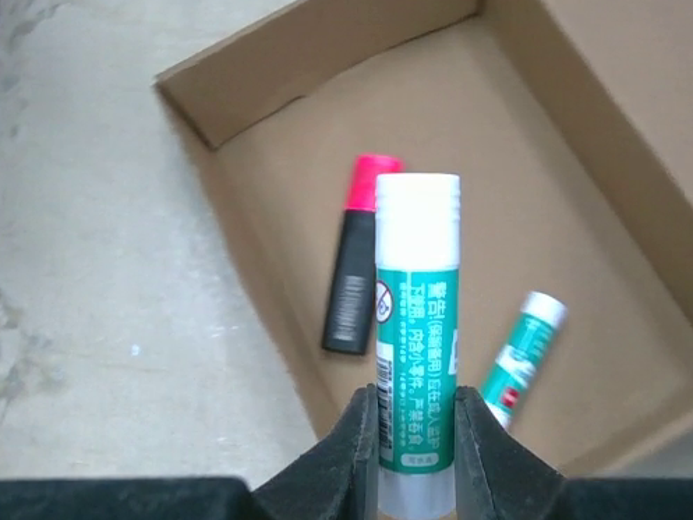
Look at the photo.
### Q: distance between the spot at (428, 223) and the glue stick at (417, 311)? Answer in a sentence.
The distance from the spot at (428, 223) to the glue stick at (417, 311) is 2.0 cm.

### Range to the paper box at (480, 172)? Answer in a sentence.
The distance from the camera to the paper box at (480, 172) is 32.9 cm.

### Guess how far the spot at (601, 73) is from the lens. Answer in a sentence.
Measured from the camera, the spot at (601, 73) is 27.4 cm away.

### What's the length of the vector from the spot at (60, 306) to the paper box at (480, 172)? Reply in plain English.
Straight-line distance, the spot at (60, 306) to the paper box at (480, 172): 24.2 cm.

